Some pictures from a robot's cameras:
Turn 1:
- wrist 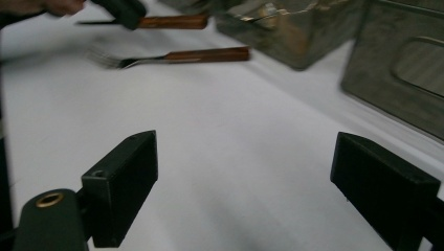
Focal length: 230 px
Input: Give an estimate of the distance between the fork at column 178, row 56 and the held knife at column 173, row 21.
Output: 4.2 centimetres
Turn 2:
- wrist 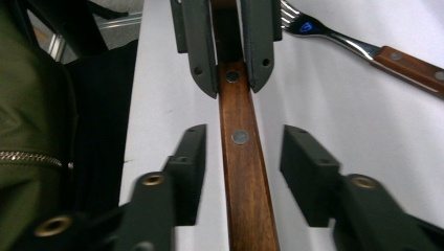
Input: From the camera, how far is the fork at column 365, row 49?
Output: 15.9 centimetres
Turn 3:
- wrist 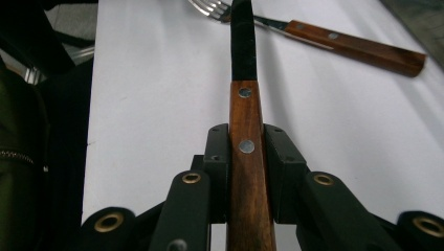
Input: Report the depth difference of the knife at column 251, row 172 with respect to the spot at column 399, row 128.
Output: -7.2 centimetres
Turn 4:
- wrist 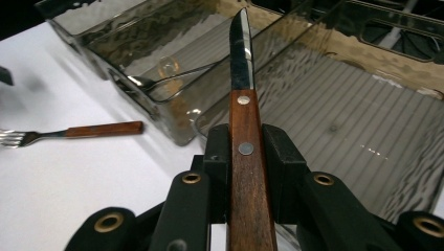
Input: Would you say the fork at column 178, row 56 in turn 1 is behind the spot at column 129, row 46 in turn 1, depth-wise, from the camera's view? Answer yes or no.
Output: no
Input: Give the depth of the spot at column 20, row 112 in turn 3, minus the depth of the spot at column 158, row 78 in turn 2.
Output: 3.3 centimetres
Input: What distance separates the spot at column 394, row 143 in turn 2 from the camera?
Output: 13.7 centimetres
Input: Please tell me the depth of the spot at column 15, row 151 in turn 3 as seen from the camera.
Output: 19.0 centimetres
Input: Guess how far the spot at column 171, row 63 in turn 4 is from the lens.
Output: 35.3 centimetres
